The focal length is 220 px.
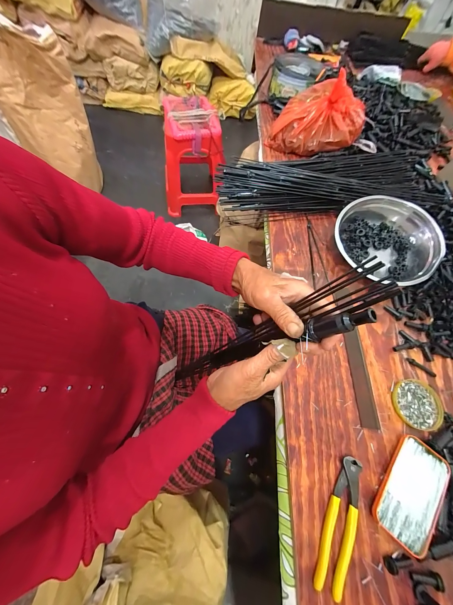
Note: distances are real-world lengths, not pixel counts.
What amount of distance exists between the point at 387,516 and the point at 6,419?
19.46 inches

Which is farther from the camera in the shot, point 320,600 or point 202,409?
point 320,600

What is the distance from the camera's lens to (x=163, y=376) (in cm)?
46.0

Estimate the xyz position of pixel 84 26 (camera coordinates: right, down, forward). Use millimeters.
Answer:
(-1012, -1964, 1580)

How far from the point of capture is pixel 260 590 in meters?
0.730

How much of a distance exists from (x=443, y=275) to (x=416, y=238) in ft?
0.350

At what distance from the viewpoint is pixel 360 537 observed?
1.078 feet

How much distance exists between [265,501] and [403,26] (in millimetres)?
2135

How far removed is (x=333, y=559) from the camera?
0.320 m

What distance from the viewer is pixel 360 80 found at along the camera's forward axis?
90.0 cm

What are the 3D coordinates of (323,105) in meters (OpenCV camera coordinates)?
(0.277, -0.560, 0.632)

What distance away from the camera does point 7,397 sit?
0.542ft

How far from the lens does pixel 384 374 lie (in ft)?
1.413

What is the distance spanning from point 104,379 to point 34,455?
10.9cm

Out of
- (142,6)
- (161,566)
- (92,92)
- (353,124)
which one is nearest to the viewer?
(161,566)

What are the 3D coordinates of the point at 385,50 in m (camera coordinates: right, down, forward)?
(0.731, -1.154, 1.019)

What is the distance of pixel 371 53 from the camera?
1.025 meters

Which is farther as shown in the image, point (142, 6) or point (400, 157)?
point (142, 6)

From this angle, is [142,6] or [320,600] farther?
[142,6]

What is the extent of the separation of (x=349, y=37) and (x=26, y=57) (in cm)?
137.6

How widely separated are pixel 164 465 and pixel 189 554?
1.432ft

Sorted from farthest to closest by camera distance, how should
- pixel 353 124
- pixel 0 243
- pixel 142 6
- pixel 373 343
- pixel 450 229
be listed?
pixel 142 6 → pixel 353 124 → pixel 450 229 → pixel 373 343 → pixel 0 243

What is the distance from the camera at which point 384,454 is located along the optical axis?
0.377 m
